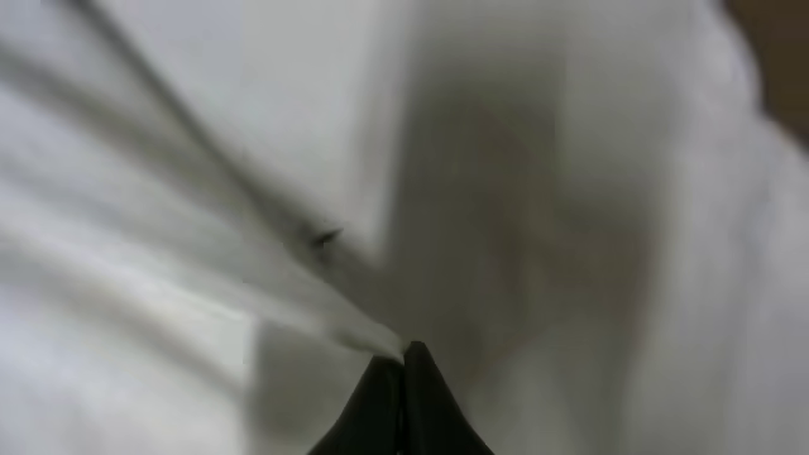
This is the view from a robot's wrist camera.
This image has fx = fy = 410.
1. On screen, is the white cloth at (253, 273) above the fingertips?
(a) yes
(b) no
a
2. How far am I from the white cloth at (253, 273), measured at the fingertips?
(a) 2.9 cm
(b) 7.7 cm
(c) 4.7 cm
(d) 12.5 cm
c
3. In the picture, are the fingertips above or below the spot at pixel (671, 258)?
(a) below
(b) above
a
